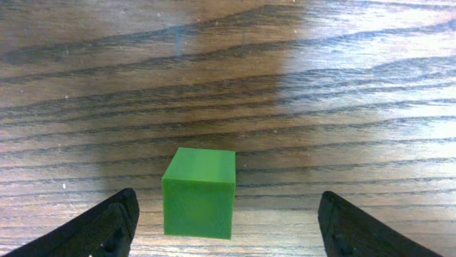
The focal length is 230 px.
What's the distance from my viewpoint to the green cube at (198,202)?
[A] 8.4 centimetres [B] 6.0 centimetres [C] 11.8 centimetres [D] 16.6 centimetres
[A]
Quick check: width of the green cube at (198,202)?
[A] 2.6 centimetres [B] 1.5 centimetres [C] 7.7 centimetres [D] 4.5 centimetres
[A]
